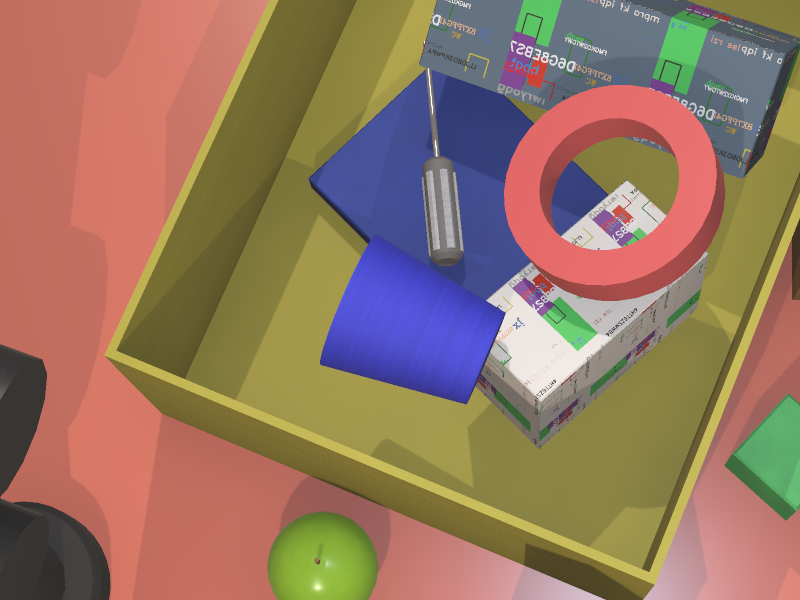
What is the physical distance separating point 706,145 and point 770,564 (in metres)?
0.258

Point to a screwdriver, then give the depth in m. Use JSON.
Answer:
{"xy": [441, 198], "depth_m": 1.140}

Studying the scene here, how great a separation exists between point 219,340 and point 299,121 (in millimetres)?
143

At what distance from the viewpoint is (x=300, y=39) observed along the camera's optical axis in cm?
111.9

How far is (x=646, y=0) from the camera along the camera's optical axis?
1094 mm

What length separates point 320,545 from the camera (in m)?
1.086

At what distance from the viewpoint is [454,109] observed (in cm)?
117.4

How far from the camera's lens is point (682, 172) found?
1.027 meters

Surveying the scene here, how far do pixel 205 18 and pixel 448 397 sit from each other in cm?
34.1

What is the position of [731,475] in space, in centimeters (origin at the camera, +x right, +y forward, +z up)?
(19.2, 113.9, -10.2)

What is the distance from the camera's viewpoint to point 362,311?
38.98 inches

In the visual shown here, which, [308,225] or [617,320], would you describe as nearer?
[617,320]

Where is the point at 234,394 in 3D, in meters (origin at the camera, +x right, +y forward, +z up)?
(-0.098, 1.163, -0.056)

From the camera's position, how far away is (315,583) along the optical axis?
108.2 cm

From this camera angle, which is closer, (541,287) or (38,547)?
(38,547)

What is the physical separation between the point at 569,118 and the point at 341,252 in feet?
0.615

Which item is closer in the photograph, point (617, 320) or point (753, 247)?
point (617, 320)

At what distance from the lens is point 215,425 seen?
1102mm
